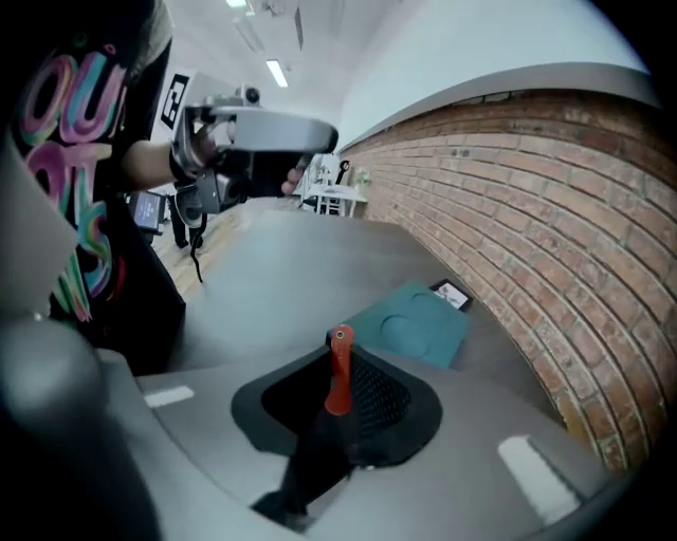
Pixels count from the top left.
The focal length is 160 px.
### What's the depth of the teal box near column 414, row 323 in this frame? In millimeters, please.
234 mm

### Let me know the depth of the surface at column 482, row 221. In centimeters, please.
41.4 cm

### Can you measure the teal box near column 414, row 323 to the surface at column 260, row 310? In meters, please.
0.287 m

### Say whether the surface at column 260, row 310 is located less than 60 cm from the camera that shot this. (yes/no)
yes

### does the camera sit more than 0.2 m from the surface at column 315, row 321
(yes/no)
yes

